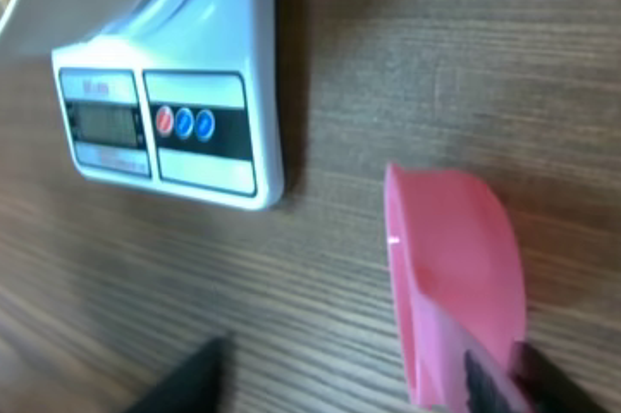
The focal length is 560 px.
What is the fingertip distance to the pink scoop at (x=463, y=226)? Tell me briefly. About 7 centimetres from the pink scoop at (x=463, y=226).
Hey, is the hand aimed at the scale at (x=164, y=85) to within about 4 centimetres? No.
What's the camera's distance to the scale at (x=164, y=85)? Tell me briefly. 26 centimetres, roughly.
